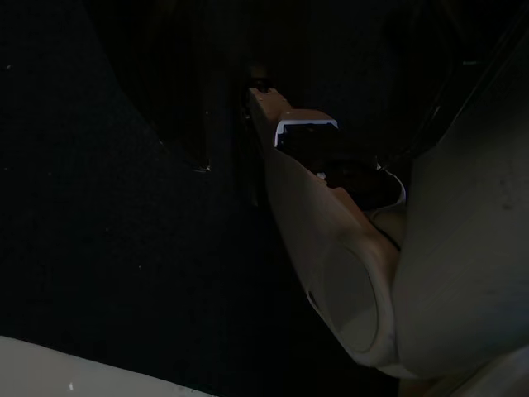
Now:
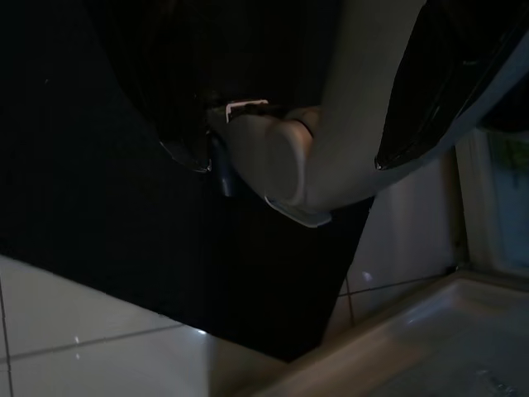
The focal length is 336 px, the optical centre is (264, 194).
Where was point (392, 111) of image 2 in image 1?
on the gripper
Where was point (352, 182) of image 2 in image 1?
moved
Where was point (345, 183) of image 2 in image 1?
moved
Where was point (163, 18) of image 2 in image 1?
on the gripper
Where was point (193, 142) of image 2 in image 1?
on the gripper
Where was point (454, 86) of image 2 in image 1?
on the gripper
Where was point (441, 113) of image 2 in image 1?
on the gripper
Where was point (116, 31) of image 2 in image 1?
on the gripper
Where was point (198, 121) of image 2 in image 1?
on the gripper
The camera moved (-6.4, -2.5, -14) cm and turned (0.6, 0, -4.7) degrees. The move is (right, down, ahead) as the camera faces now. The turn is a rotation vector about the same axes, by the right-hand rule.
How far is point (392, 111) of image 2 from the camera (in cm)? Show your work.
In image 1: it moves with the camera, so can't triangulate
Depth: about 10.2 cm
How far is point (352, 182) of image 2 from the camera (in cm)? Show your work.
In image 1: it moved, so can't triangulate
Depth: about 23.3 cm
